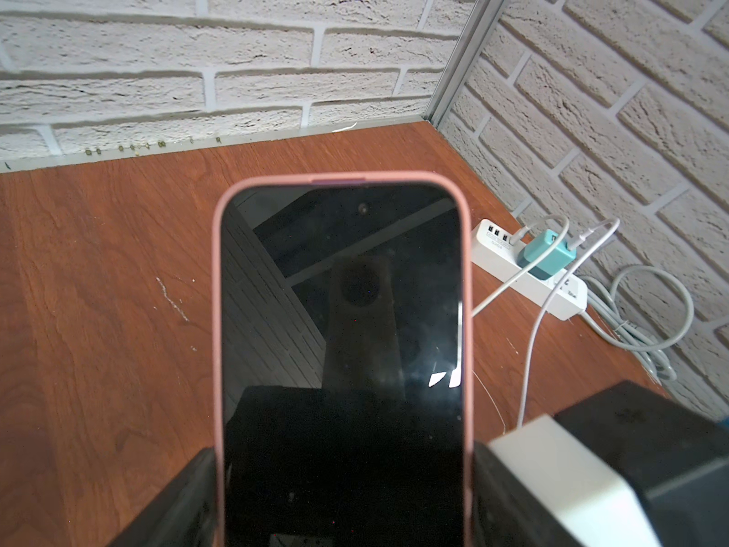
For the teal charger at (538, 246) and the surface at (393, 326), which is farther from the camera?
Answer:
The teal charger at (538, 246), I'd say.
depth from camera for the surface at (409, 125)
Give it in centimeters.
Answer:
I'd estimate 53.4 centimeters.
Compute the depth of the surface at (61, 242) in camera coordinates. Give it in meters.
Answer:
It's about 0.260 meters away.
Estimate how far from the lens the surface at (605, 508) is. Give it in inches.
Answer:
Approximately 2.5 inches.
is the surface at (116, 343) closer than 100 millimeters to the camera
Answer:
No.
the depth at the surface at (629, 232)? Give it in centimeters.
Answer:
It's 43.9 centimeters away.
